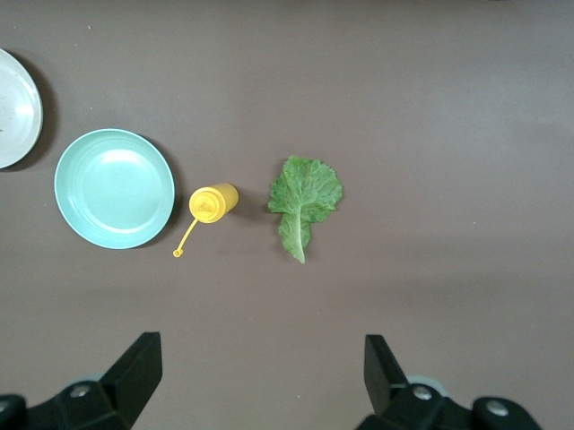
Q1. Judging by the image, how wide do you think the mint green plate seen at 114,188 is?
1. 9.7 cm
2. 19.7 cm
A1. 2

